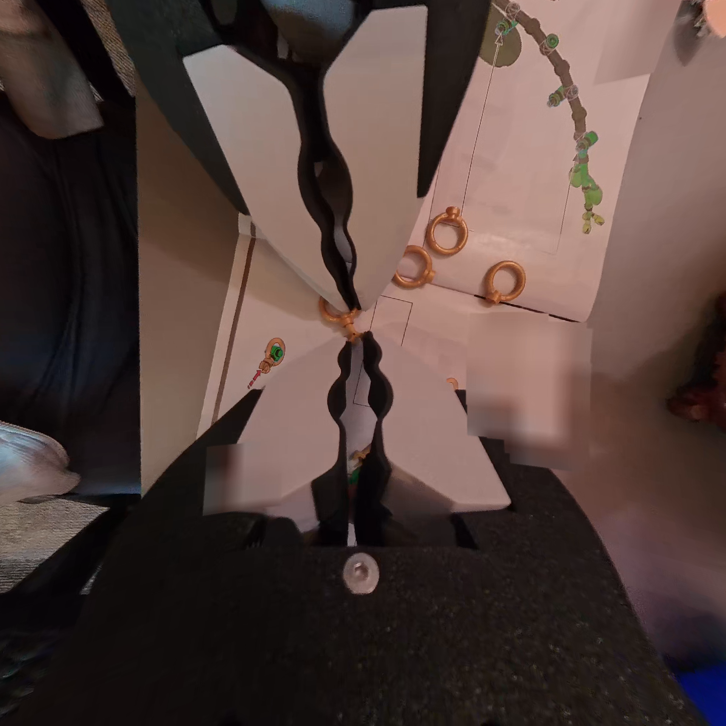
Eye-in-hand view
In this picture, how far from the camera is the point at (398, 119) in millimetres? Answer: 84
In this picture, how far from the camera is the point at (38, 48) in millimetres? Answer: 190
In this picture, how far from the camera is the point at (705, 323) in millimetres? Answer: 163
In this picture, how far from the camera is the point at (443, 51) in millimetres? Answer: 74
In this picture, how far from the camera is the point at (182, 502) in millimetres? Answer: 63
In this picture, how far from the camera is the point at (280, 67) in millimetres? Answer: 84
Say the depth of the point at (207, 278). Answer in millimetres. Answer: 140
